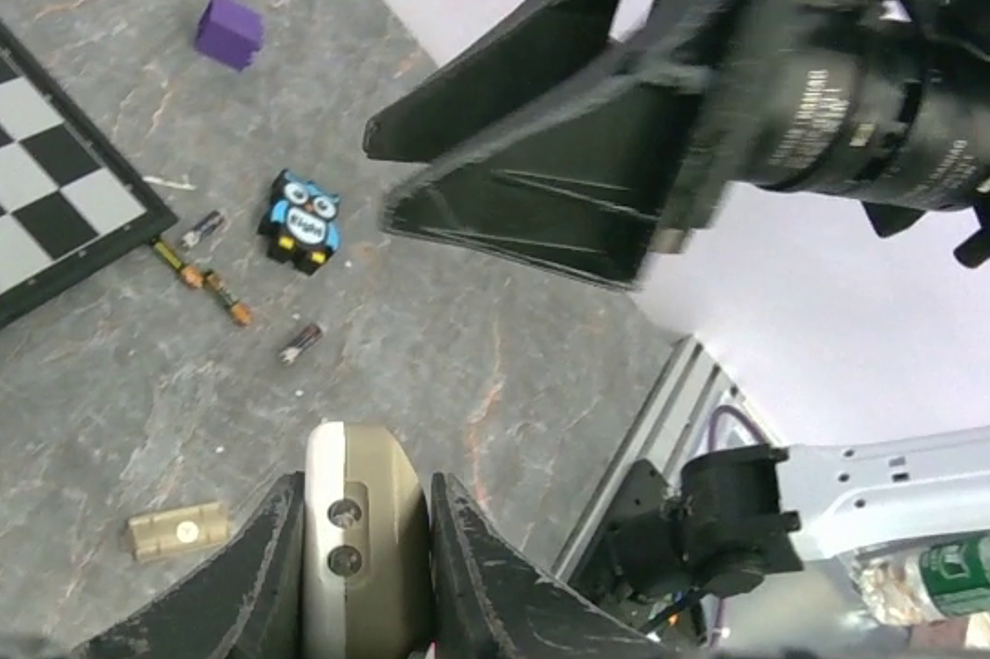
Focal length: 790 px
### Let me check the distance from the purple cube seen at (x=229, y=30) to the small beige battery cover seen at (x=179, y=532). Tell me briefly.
The distance is about 36.9 cm.

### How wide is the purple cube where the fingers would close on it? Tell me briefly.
Approximately 4.6 cm.

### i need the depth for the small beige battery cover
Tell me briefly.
Around 42.8 cm.

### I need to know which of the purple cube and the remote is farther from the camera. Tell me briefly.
Looks like the purple cube.

